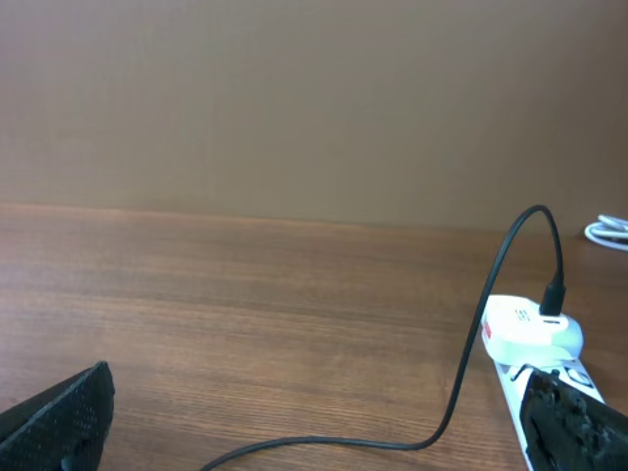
**Which has more distance from the camera: the surface at (330, 244) or the surface at (529, 293)? Answer in a sentence.**
Between the surface at (529, 293) and the surface at (330, 244), the object deeper in the scene is the surface at (330, 244).

**The surface at (89, 35): how much farther than the surface at (397, 300)? (Unit: m) Answer in a sentence.**
Subtracting the depth of the surface at (397, 300) from that of the surface at (89, 35) gives 0.115m.

**At what distance from the camera does the surface at (539, 292) appear? (Unit: m) Answer in a sentence.**
In camera coordinates, the surface at (539, 292) has a depth of 0.476m.

**How far does the surface at (558, 172) lie from the point of view of this shot? (Unit: m) Answer in a sentence.**
The estimated depth of the surface at (558, 172) from the camera is 0.577m.

**Looking at this photo, what's the depth of the surface at (219, 187)? (Unit: m) Answer in a sentence.**
The camera sees the surface at (219, 187) at a depth of 0.646m.

**Distance from the surface at (397, 300) to the surface at (539, 292)? (Unit: m) Answer in a sentence.**
The surface at (539, 292) and the surface at (397, 300) sit about 0.167m from each other.

**how far between the surface at (529, 293) and the surface at (89, 35)
(Unit: m) Answer in a sentence.**
Measured in 3D, the distance from the surface at (529, 293) to the surface at (89, 35) is 0.649m.

